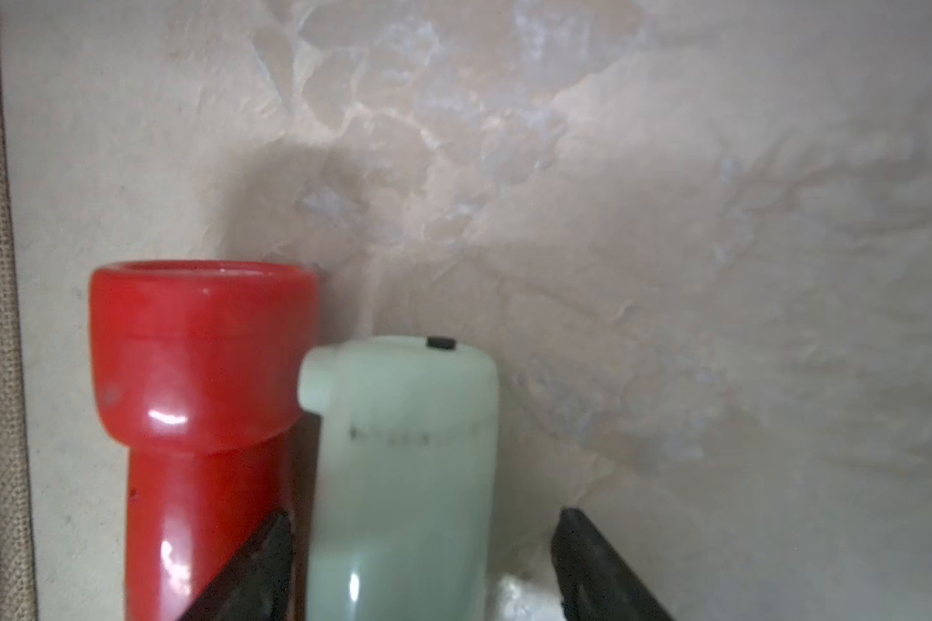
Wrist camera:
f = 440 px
To bring the pale green flashlight seen at x=404, y=448 toward the red flashlight seen at x=201, y=366, should the gripper drag it rightward in the image?
A. yes B. no
B
From the camera's view, is it false that the red flashlight seen at x=201, y=366 is to the right of the gripper?
A. no B. yes
B
